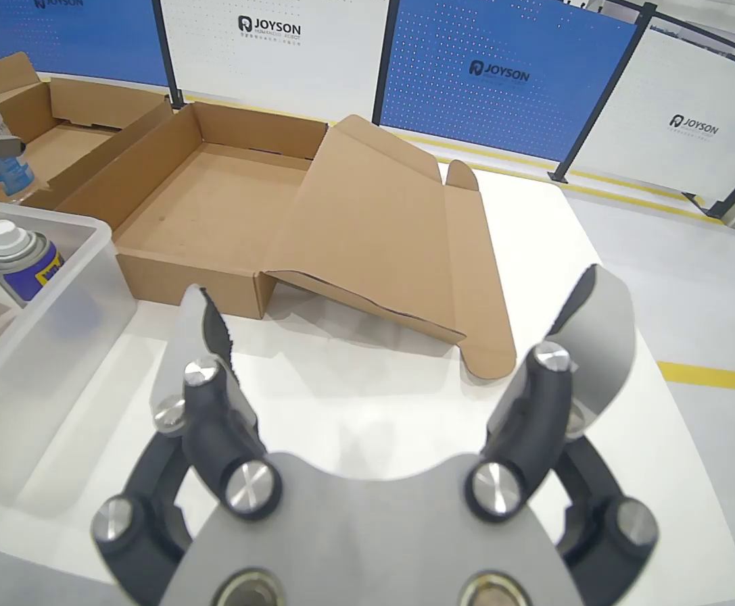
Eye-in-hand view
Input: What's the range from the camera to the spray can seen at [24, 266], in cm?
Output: 23.4 centimeters
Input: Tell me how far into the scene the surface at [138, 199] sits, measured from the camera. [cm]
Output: 39.8 centimeters
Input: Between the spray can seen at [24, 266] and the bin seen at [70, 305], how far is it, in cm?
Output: 5.4 centimeters
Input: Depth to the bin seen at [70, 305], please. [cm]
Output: 23.2 centimeters
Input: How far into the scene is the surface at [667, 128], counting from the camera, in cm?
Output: 195.8 centimeters
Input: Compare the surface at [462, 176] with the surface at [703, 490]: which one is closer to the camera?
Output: the surface at [703, 490]
